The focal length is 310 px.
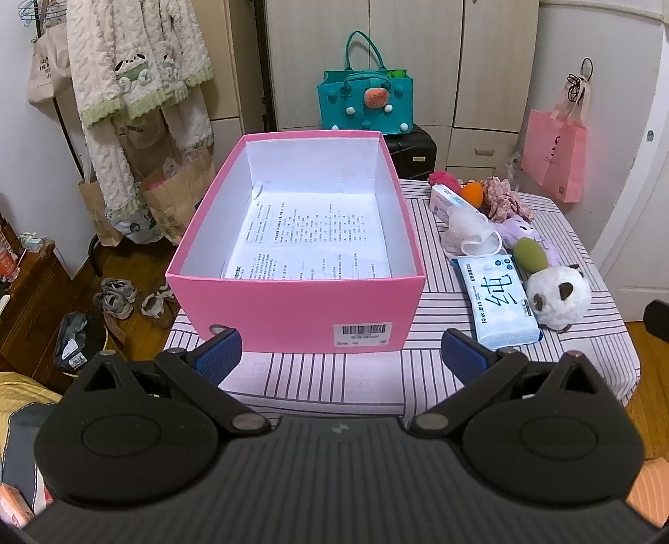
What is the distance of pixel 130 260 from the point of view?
128.1cm

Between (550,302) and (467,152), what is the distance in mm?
1090

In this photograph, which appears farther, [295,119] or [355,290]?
[295,119]

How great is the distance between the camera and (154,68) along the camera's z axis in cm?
67.2

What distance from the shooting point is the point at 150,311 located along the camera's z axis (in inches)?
40.61

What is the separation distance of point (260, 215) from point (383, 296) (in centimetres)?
27.4

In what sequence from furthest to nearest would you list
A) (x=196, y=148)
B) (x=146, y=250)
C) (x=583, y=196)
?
(x=146, y=250) > (x=196, y=148) > (x=583, y=196)

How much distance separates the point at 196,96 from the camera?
0.98 metres

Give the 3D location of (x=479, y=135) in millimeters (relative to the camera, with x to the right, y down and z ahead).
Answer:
(593, -515, 1124)

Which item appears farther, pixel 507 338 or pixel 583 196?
pixel 583 196

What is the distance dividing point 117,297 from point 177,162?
0.60 m

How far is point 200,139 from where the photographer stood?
1.09m

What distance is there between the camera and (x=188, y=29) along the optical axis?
2.417ft

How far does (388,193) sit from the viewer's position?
0.36 m

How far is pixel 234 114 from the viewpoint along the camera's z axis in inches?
43.88

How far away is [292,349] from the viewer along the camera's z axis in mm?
281

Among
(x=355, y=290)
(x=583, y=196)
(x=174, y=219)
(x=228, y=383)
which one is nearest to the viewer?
(x=355, y=290)

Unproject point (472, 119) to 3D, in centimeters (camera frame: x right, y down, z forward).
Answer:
(54.2, -56.1, 107.1)

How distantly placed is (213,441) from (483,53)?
4.193 feet

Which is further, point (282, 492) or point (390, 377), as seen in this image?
point (390, 377)

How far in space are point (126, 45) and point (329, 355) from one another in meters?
0.91

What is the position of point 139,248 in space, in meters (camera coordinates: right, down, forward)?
(-0.996, -0.057, 1.345)

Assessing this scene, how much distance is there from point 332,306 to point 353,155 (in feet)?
0.90
